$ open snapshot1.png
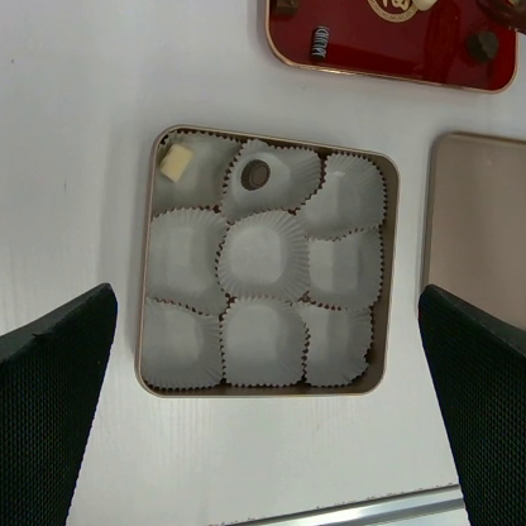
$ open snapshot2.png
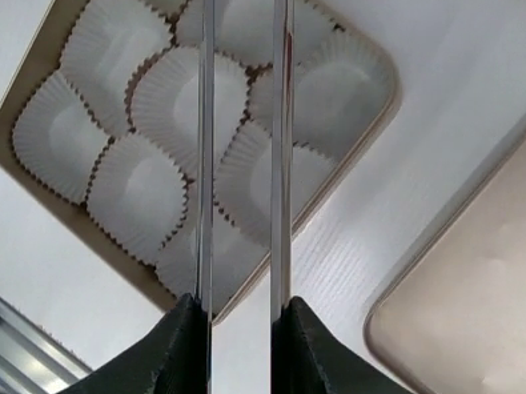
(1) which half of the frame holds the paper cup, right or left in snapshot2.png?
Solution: left
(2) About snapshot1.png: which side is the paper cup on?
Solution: left
